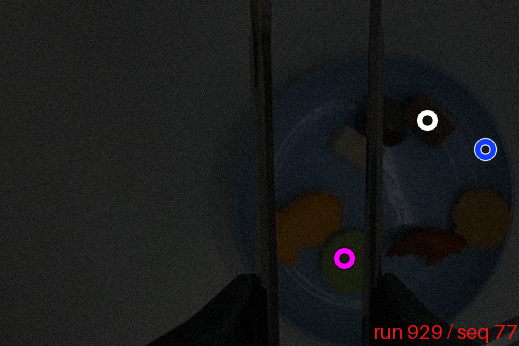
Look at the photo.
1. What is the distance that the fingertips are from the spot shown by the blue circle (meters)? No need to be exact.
0.27 meters
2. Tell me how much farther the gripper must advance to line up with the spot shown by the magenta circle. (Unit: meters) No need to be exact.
0.14 meters
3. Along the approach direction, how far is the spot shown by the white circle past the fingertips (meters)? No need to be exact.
0.20 meters
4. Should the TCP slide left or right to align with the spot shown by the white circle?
right
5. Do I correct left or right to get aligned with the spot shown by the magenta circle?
right
